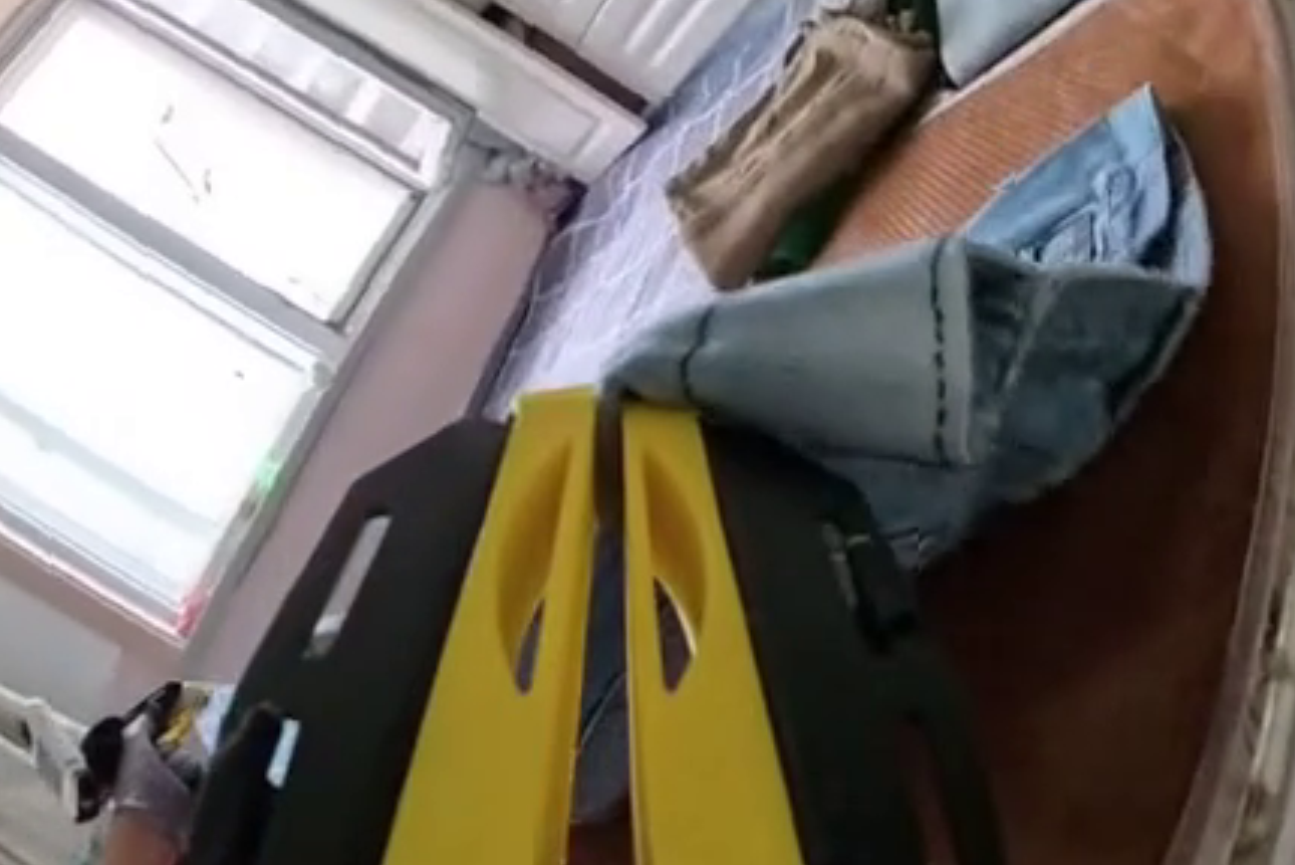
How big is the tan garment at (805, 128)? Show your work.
True size: about 35.7 cm
Opposite edges: (693, 255), (893, 30)
Size in the image = sqrt((893 - 693)^2 + (255 - 30)^2) = 301 px
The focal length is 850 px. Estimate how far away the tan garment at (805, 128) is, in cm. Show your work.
Depth = focal length * true size / size in the image = 850 * 35.7 / 301 = 100.8 cm
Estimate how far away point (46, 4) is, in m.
2.564
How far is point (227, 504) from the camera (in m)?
2.560
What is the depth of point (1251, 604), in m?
0.303
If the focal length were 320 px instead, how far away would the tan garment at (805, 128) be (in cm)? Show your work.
Depth = focal length * true size / size in the image = 320 * 35.7 / 301 = 38.0 cm
